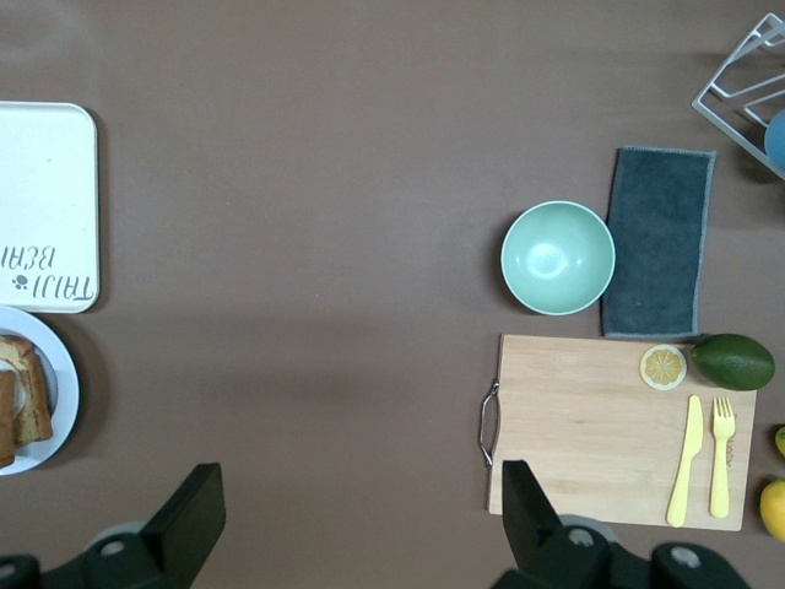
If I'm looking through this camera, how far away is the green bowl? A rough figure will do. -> around 59 centimeters
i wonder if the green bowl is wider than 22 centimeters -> no
